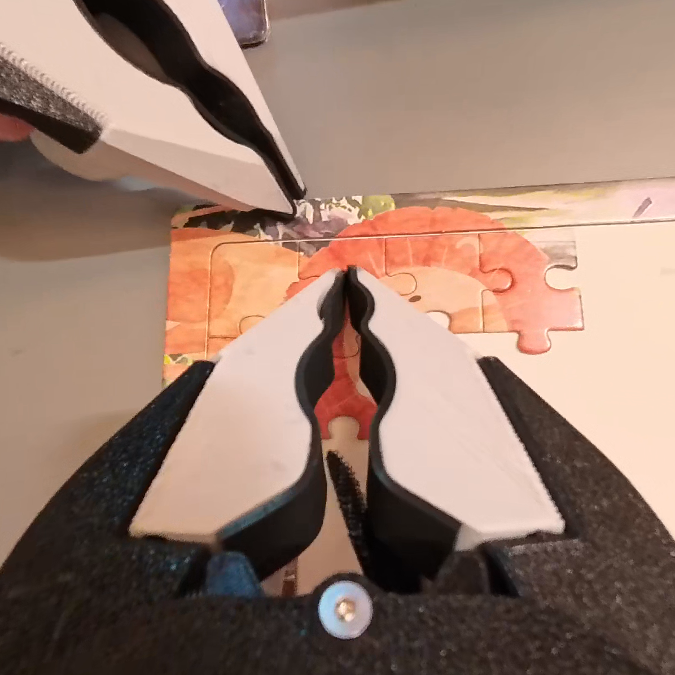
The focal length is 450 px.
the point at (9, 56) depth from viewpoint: 3.7 inches
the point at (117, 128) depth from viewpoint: 4.2 inches
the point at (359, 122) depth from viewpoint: 6.4 inches
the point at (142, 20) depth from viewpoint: 4.8 inches
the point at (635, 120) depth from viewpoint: 5.8 inches
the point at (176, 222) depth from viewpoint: 6.6 inches
